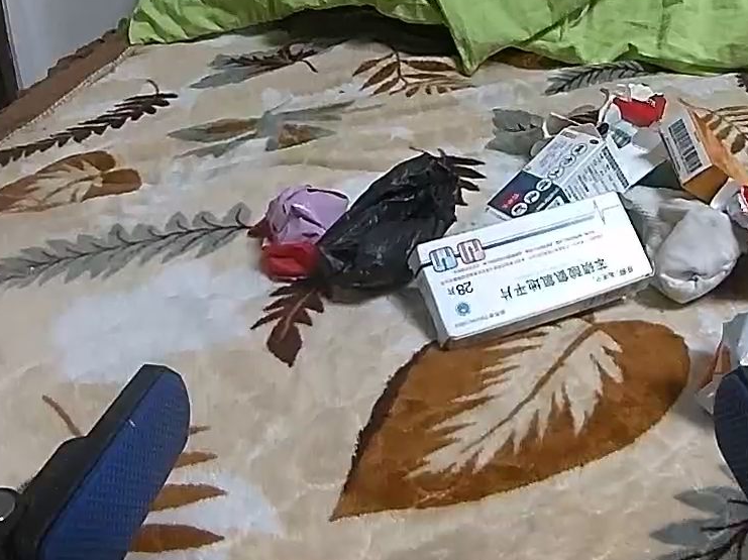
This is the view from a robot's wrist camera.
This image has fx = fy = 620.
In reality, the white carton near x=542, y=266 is 5.3 centimetres wide.
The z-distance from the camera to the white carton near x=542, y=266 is 29.4 centimetres.
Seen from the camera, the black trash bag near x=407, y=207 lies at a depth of 33.1 centimetres.
